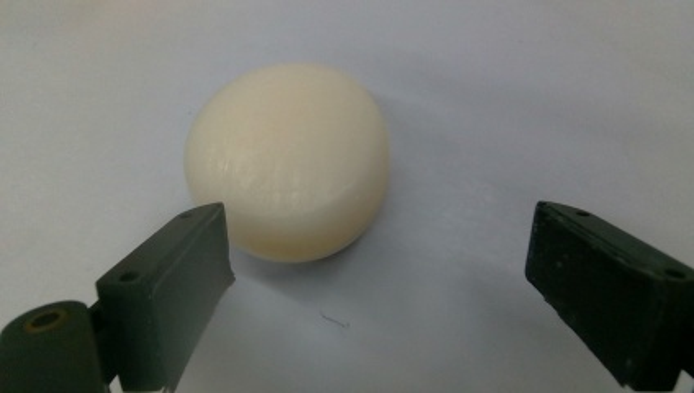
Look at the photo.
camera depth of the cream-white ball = 10.8 cm
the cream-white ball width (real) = 6.4 cm
